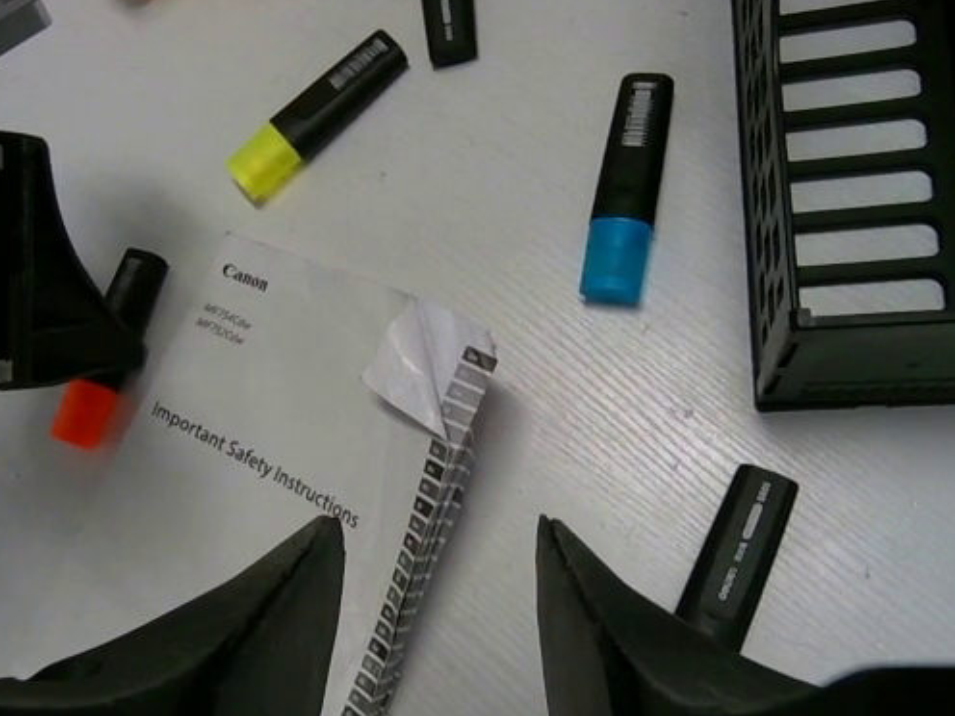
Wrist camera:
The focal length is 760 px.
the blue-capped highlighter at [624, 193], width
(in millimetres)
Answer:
I'd estimate 26 millimetres.
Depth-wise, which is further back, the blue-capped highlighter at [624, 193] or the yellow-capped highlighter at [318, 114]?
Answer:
The yellow-capped highlighter is further.
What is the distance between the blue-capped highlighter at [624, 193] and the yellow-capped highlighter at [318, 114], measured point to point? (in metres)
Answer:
Somewhere around 0.159 metres.
